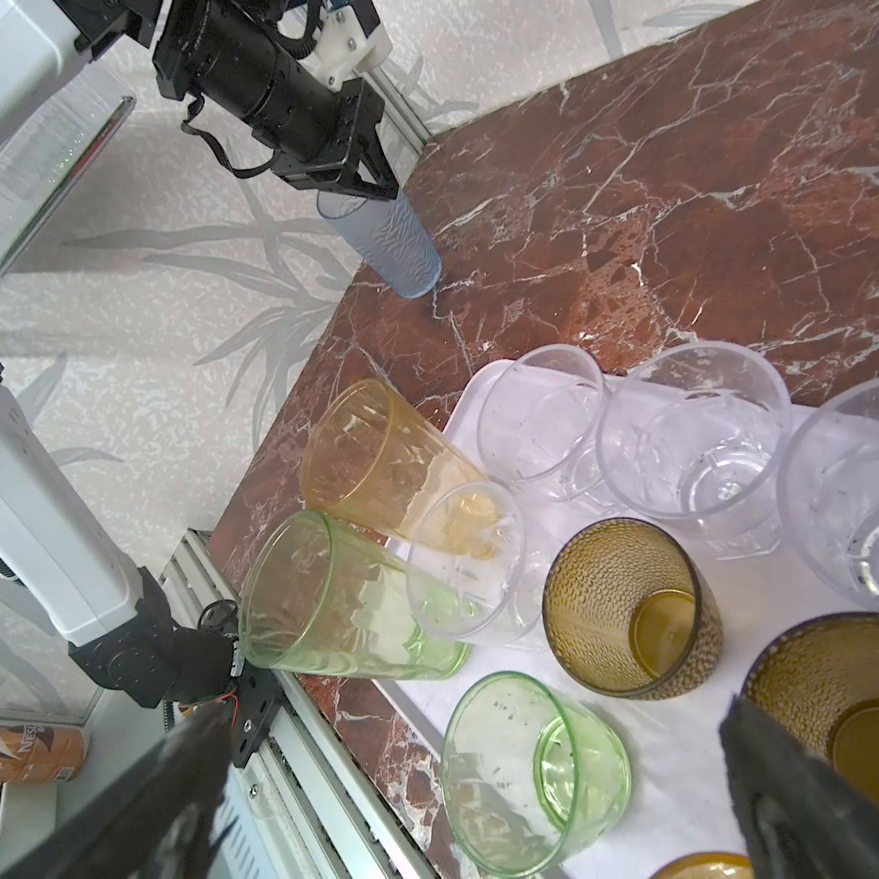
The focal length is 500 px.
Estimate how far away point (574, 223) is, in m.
0.49
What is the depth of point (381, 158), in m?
0.46
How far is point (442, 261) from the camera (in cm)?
62.3
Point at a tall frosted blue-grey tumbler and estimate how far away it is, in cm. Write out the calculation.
Position in the image: (384, 230)
Edges: (360, 255), (410, 205)
Size in pixels = √((410 - 360)² + (255 - 205)²) = 71 px
Physical size ≈ 7.2 cm
Depth = focal length × physical size / size in pixels = 500 × 7.2 / 71 = 50.7 cm
